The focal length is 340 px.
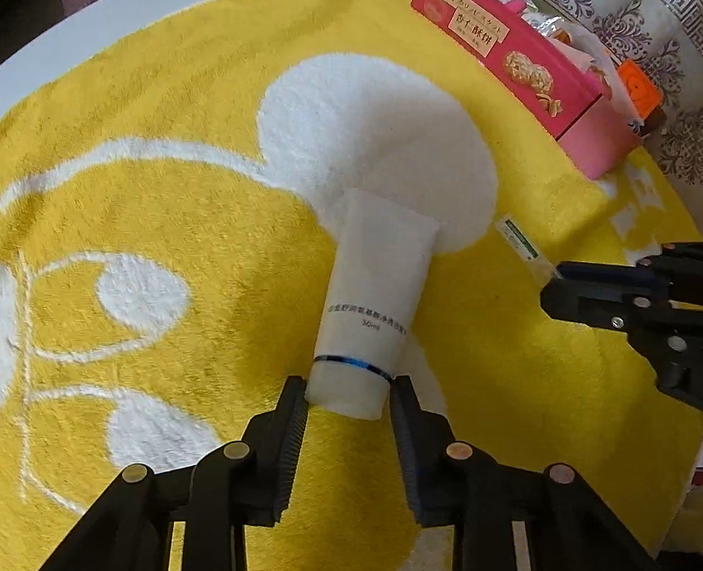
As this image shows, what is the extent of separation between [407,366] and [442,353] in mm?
17

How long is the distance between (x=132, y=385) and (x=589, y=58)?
0.37 meters

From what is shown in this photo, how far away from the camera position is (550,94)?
206 mm

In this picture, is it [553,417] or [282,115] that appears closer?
[553,417]

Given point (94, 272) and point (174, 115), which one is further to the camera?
point (174, 115)

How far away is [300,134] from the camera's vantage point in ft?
0.55

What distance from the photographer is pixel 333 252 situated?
5.95 inches

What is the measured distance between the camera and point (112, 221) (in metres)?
0.13

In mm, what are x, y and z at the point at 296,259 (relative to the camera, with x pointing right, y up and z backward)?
(-23, 11, -146)

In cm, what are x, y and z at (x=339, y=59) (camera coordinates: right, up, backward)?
(-0.8, 15.3, -19.7)

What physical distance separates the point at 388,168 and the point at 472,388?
116 mm

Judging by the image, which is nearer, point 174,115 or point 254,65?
point 174,115

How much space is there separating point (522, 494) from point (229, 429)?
0.10m

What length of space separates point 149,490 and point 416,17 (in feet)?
1.22

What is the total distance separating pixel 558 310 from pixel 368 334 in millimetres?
92

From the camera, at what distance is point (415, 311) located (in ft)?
0.46

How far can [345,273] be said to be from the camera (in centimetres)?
13.6

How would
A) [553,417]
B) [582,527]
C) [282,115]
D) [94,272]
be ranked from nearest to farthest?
[582,527]
[94,272]
[553,417]
[282,115]

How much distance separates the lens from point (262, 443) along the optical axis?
0.09 m

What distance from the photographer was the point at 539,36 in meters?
0.18

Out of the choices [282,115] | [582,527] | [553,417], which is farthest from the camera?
[282,115]

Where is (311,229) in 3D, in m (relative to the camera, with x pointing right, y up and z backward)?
(-0.018, 0.025, -0.152)

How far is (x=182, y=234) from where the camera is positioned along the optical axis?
0.455ft
